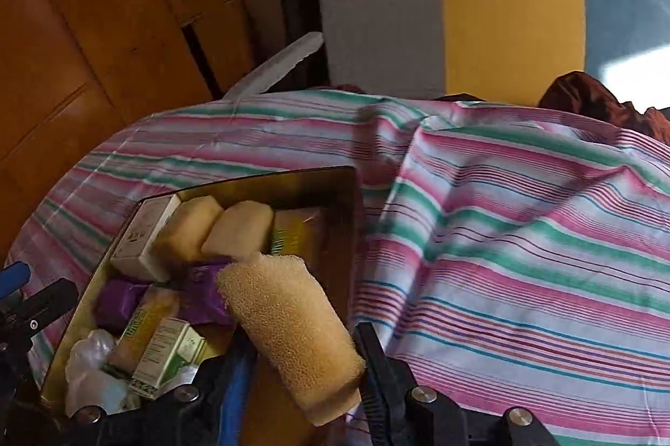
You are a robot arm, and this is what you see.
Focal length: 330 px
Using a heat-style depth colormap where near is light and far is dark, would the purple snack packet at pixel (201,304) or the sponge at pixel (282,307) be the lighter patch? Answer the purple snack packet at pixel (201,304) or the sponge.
the sponge
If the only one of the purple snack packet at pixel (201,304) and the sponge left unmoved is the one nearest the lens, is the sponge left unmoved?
yes
